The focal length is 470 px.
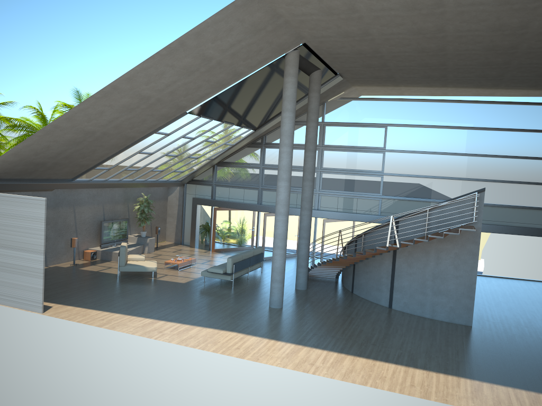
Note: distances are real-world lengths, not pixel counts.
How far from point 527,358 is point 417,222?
4.17 metres

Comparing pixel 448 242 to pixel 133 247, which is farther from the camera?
pixel 133 247

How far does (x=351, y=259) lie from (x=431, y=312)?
258 cm

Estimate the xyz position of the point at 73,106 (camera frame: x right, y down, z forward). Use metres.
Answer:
(-10.13, -4.95, 24.05)

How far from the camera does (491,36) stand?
1079 centimetres

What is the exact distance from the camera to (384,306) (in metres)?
13.6

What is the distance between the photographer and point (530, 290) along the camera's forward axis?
16.9 m

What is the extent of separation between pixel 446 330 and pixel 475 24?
726 centimetres

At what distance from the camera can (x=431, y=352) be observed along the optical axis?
33.5 ft

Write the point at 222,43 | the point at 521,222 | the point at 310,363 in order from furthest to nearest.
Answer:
the point at 521,222 > the point at 222,43 > the point at 310,363

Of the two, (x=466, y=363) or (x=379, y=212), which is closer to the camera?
(x=466, y=363)

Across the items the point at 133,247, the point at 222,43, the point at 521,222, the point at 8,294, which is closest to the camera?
the point at 222,43

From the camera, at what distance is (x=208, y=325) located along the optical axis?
11041 millimetres

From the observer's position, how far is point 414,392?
8.27 metres

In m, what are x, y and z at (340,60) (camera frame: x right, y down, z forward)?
(2.07, -4.24, 13.95)

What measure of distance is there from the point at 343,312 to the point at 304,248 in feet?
9.07

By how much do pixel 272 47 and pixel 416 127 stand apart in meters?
8.02

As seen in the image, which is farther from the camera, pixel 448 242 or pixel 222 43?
pixel 448 242

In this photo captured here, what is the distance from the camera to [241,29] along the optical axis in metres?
10.2

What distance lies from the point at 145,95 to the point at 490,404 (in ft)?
31.8

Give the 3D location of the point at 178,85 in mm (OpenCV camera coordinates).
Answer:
(-2279, -2906, 11582)

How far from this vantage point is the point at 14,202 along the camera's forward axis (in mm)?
11321

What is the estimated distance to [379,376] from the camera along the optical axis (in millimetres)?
8853
